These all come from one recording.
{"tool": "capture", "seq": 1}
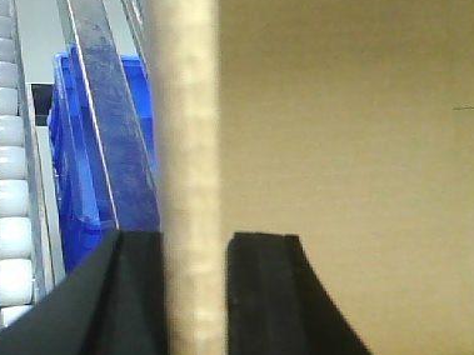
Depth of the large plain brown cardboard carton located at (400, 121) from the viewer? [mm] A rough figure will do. 317 mm
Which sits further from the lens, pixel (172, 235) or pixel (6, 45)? pixel (6, 45)
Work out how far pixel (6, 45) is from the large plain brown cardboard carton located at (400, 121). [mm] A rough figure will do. 442 mm
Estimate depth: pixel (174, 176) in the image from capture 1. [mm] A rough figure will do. 88 mm
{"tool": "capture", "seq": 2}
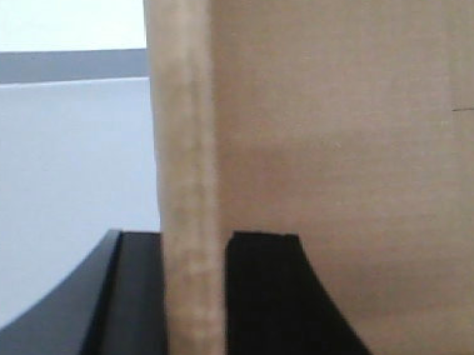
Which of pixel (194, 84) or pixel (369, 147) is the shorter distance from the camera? pixel (194, 84)
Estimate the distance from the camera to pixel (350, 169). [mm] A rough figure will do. 305 mm
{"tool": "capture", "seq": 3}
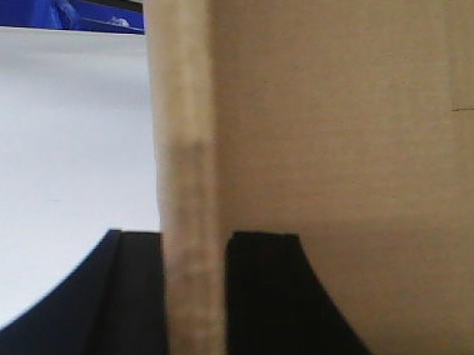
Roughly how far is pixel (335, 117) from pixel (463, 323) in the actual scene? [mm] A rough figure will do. 124 mm
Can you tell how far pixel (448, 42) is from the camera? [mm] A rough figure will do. 304 mm
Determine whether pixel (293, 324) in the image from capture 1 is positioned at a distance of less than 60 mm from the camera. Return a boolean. false
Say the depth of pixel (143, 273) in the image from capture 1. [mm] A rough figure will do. 104 mm
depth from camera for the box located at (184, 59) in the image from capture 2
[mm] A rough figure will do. 76 mm
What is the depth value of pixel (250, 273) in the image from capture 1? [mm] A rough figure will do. 101 mm
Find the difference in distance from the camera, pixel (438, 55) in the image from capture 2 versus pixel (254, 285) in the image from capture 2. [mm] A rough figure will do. 219 mm
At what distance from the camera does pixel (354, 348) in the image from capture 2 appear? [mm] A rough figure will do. 85 mm
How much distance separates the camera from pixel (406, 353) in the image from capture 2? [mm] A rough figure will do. 324 mm
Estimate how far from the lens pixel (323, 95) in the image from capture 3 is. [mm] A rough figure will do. 290 mm
